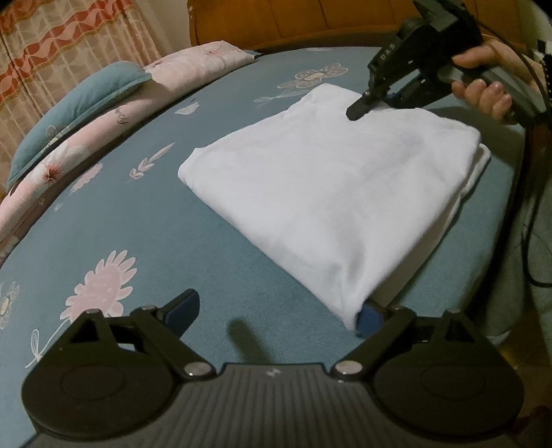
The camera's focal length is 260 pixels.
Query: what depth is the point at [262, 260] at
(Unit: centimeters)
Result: It's 20.8 cm away.
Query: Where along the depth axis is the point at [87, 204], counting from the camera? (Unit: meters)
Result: About 0.476 m.
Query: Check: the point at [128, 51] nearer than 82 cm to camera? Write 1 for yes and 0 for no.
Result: 0
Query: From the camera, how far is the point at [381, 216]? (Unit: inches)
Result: Roughly 6.2 in.
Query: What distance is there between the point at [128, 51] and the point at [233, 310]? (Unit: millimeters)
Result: Just about 2631 mm.
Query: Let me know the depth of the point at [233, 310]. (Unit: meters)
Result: The camera is 0.185 m from the point at [233, 310].
